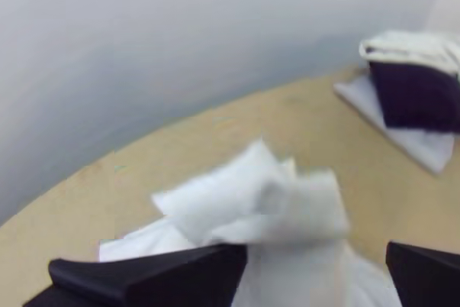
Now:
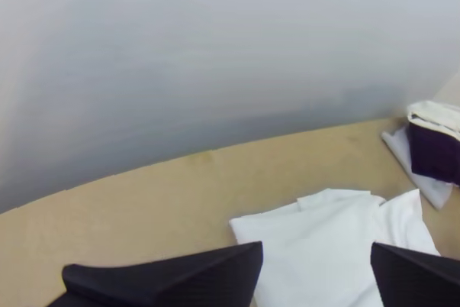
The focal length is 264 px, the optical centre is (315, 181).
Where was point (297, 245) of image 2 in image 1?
hidden
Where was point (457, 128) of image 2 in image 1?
[437, 54]
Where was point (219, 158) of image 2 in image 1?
[111, 166]
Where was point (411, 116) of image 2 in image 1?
[366, 51]
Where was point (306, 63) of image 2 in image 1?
[216, 26]
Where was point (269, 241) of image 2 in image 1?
hidden
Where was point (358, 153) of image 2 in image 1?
[301, 118]
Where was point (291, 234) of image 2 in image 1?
hidden
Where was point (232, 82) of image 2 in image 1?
[131, 74]
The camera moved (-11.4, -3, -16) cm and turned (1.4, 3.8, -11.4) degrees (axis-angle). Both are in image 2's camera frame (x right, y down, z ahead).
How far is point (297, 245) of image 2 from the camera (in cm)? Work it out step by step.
In image 1: hidden, so can't triangulate
Depth by eye ≈ 35.1 cm
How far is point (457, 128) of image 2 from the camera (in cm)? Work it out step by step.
In image 1: (437, 54)
Lens distortion: too large to triangulate
Depth by eye ≈ 51.2 cm
